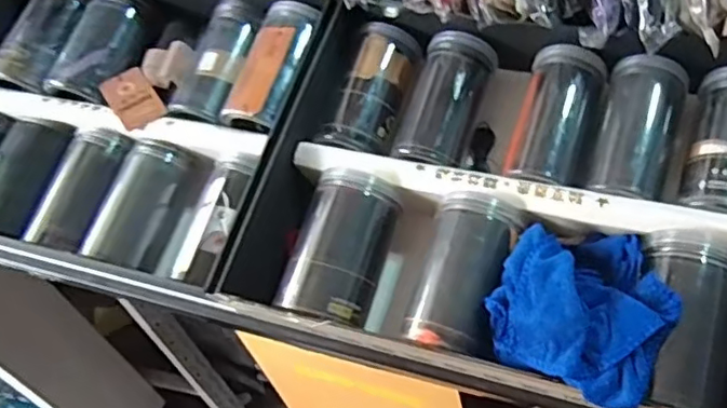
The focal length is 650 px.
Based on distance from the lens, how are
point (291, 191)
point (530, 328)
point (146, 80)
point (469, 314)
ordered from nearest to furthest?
point (530, 328)
point (469, 314)
point (291, 191)
point (146, 80)

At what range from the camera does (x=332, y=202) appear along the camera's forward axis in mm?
524

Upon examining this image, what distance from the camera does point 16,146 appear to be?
2.224ft

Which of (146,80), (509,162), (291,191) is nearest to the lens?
(509,162)

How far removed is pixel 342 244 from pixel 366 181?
0.055m

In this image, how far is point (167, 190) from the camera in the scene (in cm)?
63.9

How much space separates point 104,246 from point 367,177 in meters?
0.239

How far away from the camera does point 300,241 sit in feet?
1.708

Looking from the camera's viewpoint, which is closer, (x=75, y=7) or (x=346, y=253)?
(x=346, y=253)

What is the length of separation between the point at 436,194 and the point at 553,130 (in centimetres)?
10.7

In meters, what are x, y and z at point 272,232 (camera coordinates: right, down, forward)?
(-0.071, 0.024, 0.552)

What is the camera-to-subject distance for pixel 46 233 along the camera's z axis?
0.623 metres

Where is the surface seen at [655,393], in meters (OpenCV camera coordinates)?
(0.191, 0.124, 0.392)

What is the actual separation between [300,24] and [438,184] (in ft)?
0.720

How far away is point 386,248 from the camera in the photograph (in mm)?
534

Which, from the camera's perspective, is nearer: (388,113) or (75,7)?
(388,113)

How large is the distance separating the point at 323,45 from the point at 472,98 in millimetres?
140

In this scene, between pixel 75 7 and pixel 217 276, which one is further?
pixel 75 7

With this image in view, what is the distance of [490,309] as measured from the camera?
1.442ft

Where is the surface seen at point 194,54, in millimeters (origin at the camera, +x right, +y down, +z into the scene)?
(-154, -141, 664)

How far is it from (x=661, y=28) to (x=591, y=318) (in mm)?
225

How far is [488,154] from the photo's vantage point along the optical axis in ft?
1.844

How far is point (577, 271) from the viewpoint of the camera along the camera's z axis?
0.453 meters
